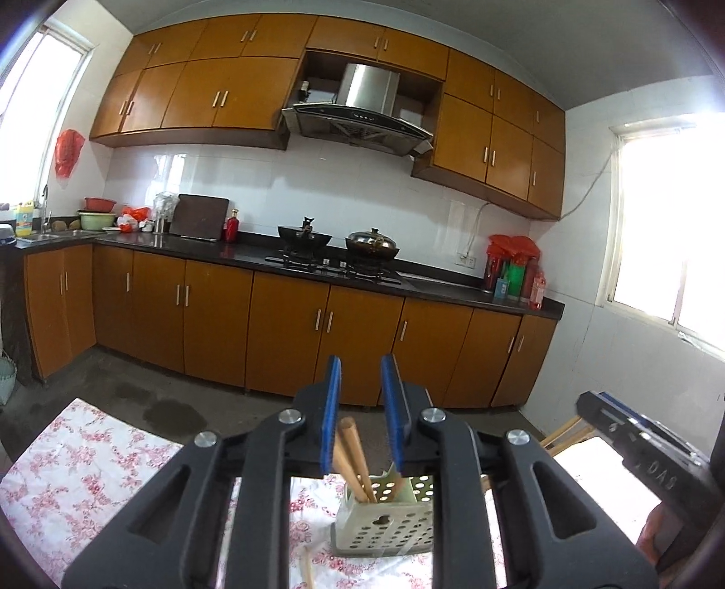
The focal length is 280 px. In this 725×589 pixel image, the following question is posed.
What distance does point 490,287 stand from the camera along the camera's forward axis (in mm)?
1909

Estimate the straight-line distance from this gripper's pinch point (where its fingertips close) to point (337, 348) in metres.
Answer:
1.299

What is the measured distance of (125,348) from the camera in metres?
1.241

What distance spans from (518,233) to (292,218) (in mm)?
1774

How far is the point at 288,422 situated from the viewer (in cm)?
7.5

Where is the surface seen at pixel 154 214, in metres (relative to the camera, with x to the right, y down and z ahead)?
(-1.466, -0.575, 1.521)

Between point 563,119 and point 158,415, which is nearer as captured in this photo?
point 158,415

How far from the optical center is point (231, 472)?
0.064 m

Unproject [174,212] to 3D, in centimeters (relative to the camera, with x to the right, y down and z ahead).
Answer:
(-130.5, -58.5, 157.2)

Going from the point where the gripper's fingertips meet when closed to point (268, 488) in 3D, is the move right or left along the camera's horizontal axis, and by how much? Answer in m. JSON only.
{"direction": "left", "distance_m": 0.021}

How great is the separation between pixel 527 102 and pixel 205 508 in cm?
238.4

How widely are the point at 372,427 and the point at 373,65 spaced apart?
2.166 metres

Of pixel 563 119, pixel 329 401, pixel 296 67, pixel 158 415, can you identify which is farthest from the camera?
pixel 563 119

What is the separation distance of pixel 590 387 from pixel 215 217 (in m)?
2.634

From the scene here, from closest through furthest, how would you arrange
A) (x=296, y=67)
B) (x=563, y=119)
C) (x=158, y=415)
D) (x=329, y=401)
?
(x=329, y=401), (x=158, y=415), (x=296, y=67), (x=563, y=119)

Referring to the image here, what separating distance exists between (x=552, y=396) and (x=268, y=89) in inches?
104.37

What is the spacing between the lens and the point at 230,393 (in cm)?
139.4

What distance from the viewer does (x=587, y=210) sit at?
1379 millimetres

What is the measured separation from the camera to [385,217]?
1.860 m

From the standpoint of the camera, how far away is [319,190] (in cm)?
176.0

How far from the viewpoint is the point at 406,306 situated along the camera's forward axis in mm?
1403

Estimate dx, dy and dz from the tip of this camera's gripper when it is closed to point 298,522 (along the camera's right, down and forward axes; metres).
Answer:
(-0.078, 0.250, 0.126)

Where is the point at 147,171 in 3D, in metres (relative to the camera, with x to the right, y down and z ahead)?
(-1.668, -0.969, 1.529)

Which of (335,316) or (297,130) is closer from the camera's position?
(335,316)

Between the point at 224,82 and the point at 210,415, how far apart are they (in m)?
1.895

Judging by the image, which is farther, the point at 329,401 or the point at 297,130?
the point at 297,130

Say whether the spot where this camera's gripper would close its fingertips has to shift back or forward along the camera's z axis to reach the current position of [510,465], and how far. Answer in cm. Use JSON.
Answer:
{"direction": "back", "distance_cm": 7.2}
